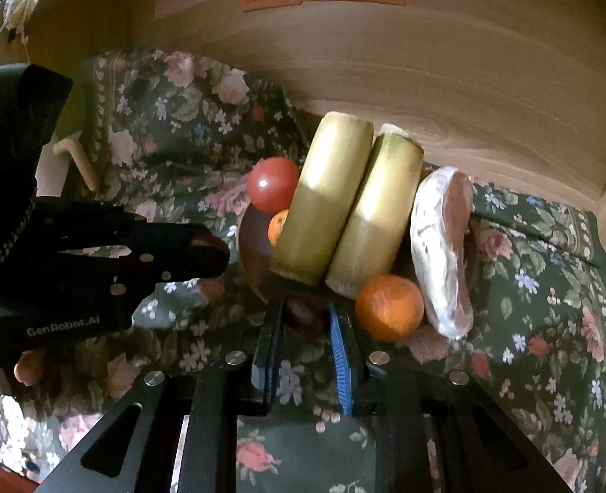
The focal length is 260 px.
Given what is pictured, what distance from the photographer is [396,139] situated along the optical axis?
5.79 inches

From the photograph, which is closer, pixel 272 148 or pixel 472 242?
pixel 472 242

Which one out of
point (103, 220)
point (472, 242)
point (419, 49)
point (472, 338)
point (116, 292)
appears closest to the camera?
point (116, 292)

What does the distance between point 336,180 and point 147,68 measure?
0.883 feet

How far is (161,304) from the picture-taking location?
0.588 ft

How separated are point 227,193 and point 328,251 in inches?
6.19

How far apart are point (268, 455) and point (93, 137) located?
1.377 feet

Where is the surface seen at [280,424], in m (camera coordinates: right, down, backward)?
(-0.012, 0.098, -0.121)

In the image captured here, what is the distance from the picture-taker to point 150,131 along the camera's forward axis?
26.5cm

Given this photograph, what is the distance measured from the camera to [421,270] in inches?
5.23

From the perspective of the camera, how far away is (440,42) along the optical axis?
185 mm

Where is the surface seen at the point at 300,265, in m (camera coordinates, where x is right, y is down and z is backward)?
(-0.001, 0.011, -0.157)

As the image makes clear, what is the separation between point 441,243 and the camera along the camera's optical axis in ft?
0.41

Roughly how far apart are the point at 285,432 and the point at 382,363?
3.34 inches

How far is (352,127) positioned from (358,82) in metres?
0.18

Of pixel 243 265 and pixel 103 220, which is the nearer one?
pixel 103 220

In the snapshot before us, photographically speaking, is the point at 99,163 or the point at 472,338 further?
the point at 99,163

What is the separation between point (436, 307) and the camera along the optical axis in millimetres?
128

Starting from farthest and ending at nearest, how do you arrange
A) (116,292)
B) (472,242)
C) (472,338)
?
1. (472,242)
2. (472,338)
3. (116,292)

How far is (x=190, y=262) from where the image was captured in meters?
0.13

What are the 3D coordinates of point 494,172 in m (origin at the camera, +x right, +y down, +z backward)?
(0.239, -0.091, -0.255)

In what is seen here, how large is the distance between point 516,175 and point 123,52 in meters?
0.51

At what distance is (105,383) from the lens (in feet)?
0.42
